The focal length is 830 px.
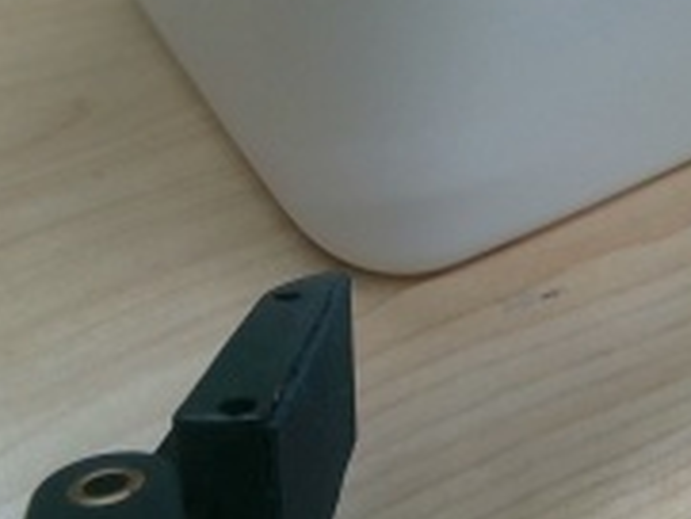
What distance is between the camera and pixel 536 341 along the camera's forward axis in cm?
21.2

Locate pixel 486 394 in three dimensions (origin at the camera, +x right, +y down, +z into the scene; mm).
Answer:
(35, 34, 202)

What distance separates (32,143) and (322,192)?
94mm

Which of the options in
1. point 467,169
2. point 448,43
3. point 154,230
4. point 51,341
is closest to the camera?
point 448,43

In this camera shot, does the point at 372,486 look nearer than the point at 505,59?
No

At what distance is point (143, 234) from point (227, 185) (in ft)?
0.088

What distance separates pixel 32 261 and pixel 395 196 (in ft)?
0.311

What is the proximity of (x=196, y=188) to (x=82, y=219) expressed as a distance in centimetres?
3.0

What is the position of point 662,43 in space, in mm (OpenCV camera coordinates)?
(74, -50, 186)

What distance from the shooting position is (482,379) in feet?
0.671

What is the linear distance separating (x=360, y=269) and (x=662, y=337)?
8.3 cm

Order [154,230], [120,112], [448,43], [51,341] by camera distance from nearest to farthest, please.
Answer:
[448,43] < [51,341] < [154,230] < [120,112]

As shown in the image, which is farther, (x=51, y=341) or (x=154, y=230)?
(x=154, y=230)

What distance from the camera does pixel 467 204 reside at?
0.198 m

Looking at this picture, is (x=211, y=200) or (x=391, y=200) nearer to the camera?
(x=391, y=200)

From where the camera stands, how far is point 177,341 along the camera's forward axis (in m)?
0.208

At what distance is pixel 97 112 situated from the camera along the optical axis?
25.2 cm

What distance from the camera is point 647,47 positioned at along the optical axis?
0.606ft

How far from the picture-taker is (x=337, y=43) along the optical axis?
0.522 feet

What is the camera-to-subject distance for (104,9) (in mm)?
280

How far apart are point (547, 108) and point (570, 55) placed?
15mm

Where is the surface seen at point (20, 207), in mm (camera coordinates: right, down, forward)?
(-83, -13, 231)

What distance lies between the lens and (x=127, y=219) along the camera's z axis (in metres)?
0.230
